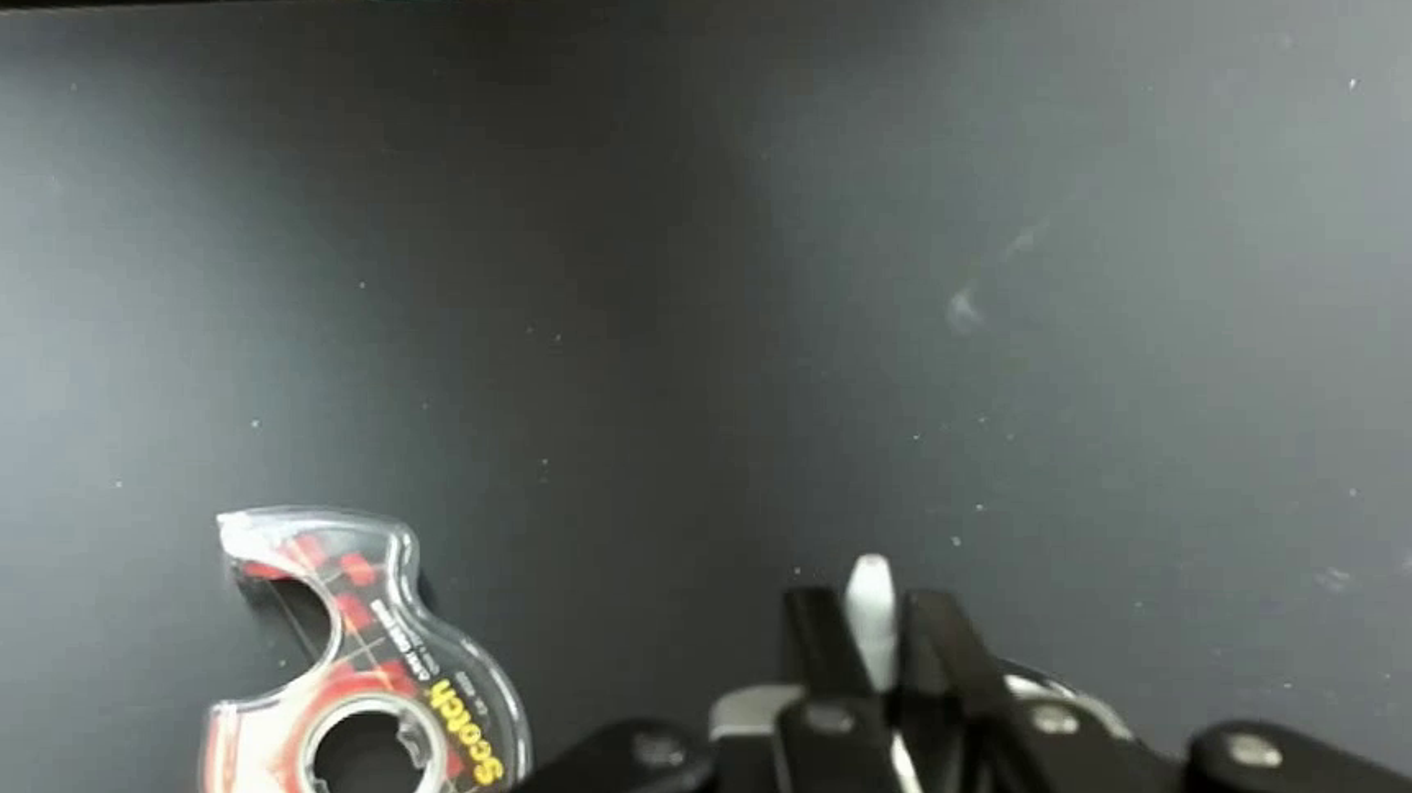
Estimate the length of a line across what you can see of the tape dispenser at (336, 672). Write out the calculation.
Physical span ≈ 5.4 cm
Endpoints: (202, 760), (429, 613)
Apparent span = sqrt((429 - 202)^2 + (760 - 613)^2) = 270 px
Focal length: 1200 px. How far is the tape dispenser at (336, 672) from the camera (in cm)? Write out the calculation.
Distance from the camera = focal length * physical span / apparent span = 1200 * 5.4 / 270 = 24.0 cm
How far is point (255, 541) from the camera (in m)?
0.258
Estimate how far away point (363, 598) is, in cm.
25.9
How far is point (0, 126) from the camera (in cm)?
29.5
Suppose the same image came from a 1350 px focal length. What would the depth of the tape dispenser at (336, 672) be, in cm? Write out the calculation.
Distance from the camera = focal length * physical span / apparent span = 1350 * 5.4 / 270 = 27.0 cm
